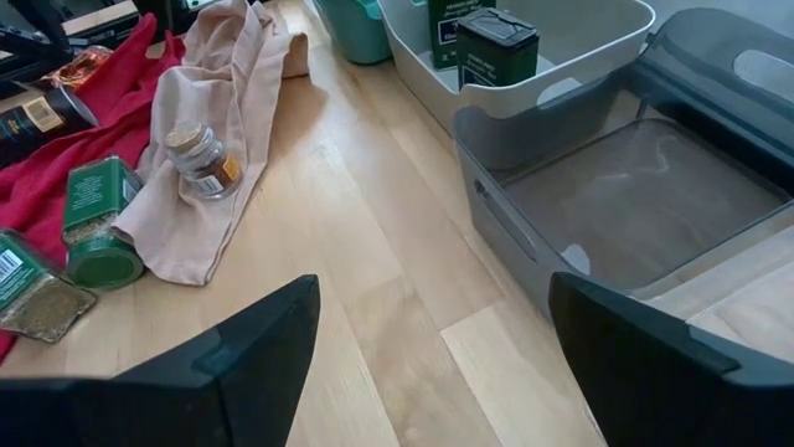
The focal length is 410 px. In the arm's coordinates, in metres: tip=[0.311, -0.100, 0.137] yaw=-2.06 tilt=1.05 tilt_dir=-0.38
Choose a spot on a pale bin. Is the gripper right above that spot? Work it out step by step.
Pale bin: pixel (583, 36)
Spot straight below the gripper: (462, 419)
Offset right in the image ≈ 0.128 m
Offset up in the image ≈ 0.273 m
Image right, in the arm's axes = (cos(yaw), sin(yaw)) = (cos(-2.06), sin(-2.06)) = (-0.470, -0.883)
Image up, in the arm's axes = (-sin(yaw), cos(yaw)) = (0.883, -0.470)
Move = offset right × image right + offset up × image up = 0.128 × (-0.470, -0.883) + 0.273 × (0.883, -0.470) = (0.181, -0.241) m
Target = tip + move = (0.311, -0.100) + (0.181, -0.241) = (0.492, -0.341) m
Distance to move = √(0.181² + (-0.241)²) = 0.301 m
Lined up (within 0.02 m)? 0.301 ≥ 0.02, so no
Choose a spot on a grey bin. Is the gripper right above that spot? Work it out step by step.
Grey bin: pixel (645, 186)
Spot straight below the gripper: (462, 419)
Offset right in the image ≈ 0.142 m
Offset up in the image ≈ 0.145 m
Image right, in the arm's axes = (cos(yaw), sin(yaw)) = (cos(-2.06), sin(-2.06)) = (-0.470, -0.883)
Image up, in the arm's axes = (-sin(yaw), cos(yaw)) = (0.883, -0.470)
Move = offset right × image right + offset up × image up = 0.142 × (-0.470, -0.883) + 0.145 × (0.883, -0.470) = (0.061, -0.194) m
Target = tip + move = (0.311, -0.100) + (0.061, -0.194) = (0.372, -0.294) m
Distance to move = √(0.061² + (-0.194)²) = 0.203 m
Lined up (within 0.02 m)? 0.203 ≥ 0.02, so no
